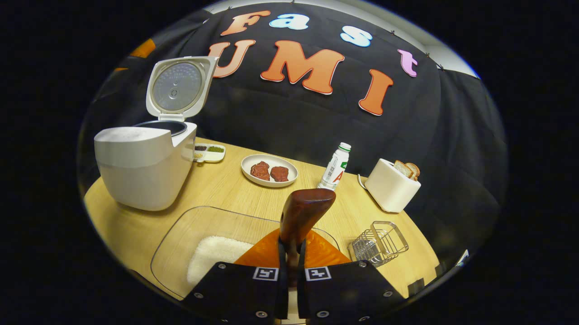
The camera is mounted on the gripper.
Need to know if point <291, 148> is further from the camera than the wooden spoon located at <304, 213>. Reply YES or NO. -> YES.
